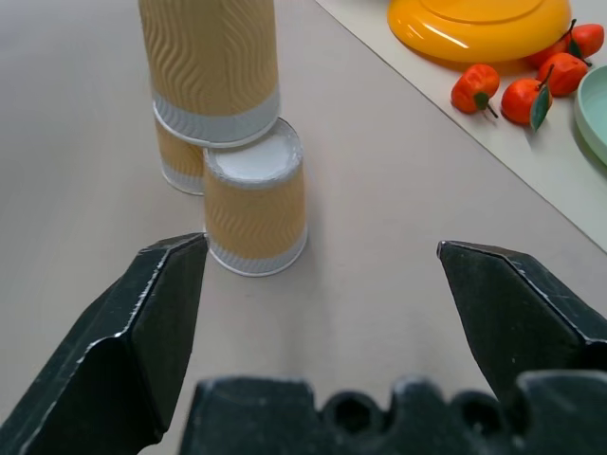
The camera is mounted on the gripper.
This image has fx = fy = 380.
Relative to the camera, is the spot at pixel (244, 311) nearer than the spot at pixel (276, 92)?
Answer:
No.
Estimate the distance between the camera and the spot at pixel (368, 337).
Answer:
9 in.
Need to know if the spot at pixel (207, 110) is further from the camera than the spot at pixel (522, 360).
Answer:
Yes.
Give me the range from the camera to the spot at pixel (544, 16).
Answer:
14 in.
